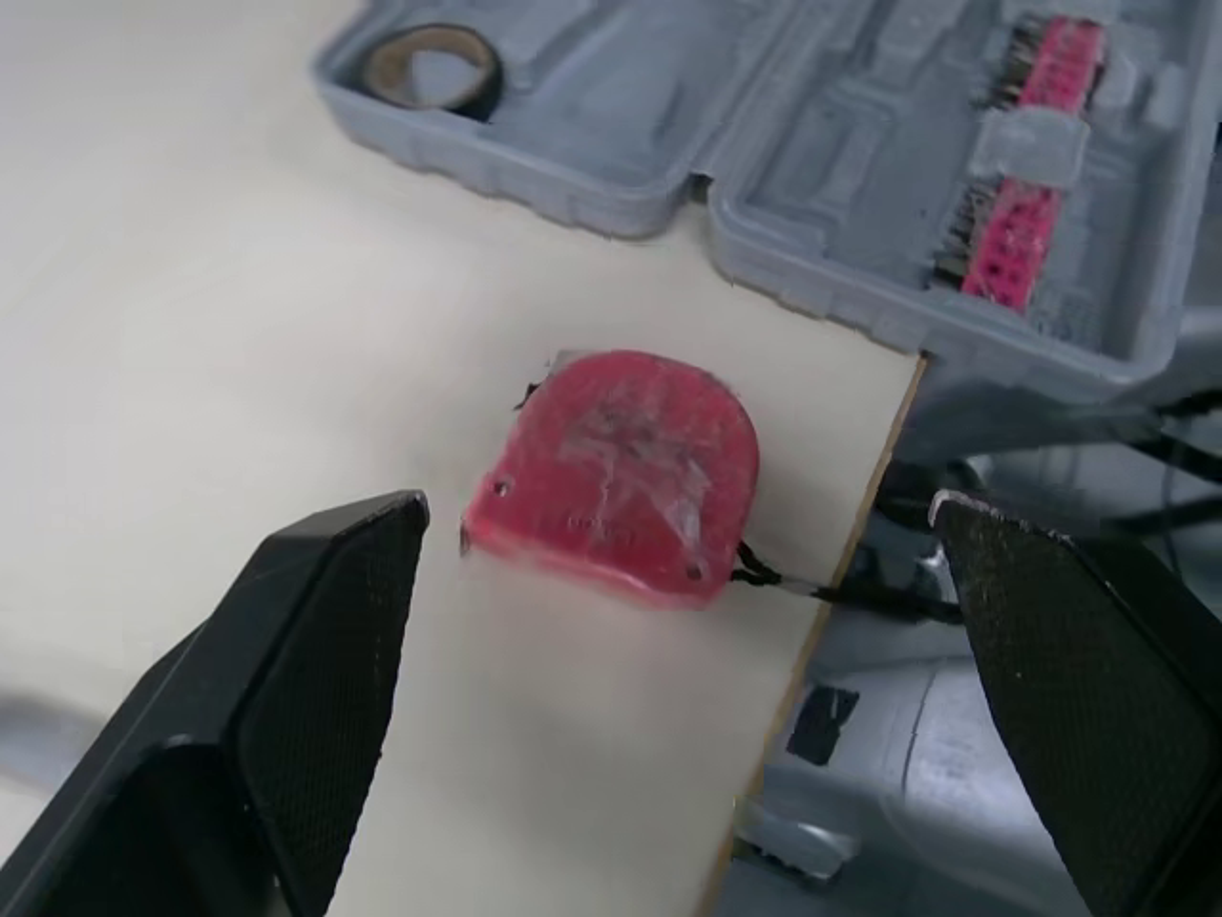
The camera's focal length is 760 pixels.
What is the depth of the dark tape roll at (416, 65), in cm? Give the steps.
Real size ≈ 4.3 cm
Edge pixels: (367, 57), (502, 79)
Size in the image = sqrt((502 - 367)^2 + (79 - 57)^2) = 137 px
Distance from the camera = focal length * real size / size in the image = 760 * 4.3 / 137 = 23.9 cm
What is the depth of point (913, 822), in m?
0.307
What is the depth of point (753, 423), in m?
0.194
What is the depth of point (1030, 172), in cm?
20.9
